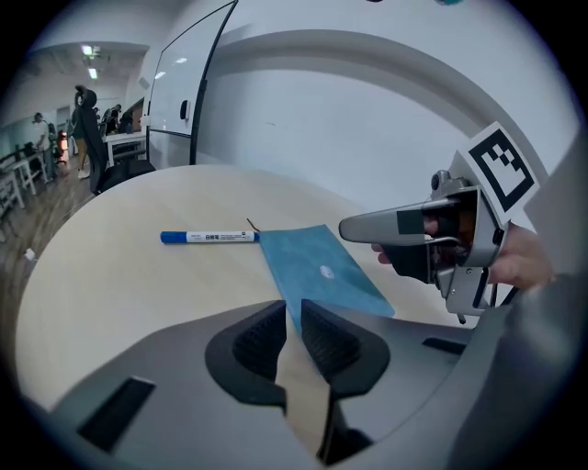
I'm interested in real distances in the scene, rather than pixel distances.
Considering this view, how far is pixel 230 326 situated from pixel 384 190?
0.798 metres

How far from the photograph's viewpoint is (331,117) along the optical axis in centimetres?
59.2

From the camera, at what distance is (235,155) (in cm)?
92.9

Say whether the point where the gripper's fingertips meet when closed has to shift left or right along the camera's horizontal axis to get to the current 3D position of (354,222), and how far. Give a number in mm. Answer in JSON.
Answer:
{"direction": "right", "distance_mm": 57}

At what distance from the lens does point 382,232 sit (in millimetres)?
123

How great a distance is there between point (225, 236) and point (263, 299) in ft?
0.379

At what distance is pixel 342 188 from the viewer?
721 mm

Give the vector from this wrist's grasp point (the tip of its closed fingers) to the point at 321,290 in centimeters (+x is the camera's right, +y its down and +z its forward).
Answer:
(2.9, 2.5, 7.1)

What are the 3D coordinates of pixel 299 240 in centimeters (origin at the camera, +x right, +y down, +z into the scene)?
(0.9, 1.4, 26.0)

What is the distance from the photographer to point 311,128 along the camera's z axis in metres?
0.654

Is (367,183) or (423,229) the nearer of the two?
(423,229)

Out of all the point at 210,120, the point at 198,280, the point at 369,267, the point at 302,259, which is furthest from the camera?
the point at 210,120

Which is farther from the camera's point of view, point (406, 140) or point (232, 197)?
point (406, 140)

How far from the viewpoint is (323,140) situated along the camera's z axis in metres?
0.659

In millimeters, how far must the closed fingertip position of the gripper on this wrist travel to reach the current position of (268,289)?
70

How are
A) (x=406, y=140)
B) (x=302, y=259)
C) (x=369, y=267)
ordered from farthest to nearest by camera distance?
(x=406, y=140), (x=369, y=267), (x=302, y=259)

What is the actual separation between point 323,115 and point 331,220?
0.630 meters

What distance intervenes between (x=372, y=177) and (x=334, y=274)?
638 millimetres

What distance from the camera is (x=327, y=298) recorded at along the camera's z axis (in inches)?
6.75

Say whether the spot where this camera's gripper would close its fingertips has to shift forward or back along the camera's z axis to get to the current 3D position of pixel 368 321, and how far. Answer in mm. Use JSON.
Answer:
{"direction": "back", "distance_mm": 48}

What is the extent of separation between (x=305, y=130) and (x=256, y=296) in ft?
2.762

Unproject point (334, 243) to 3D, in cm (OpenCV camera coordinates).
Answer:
(8.5, 2.2, 28.6)

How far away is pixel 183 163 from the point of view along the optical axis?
1.266 metres

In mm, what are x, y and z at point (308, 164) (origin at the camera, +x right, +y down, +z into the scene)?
(80, -397, 749)

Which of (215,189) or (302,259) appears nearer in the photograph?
(302,259)

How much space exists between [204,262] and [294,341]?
0.483 feet

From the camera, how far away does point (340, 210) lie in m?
0.510
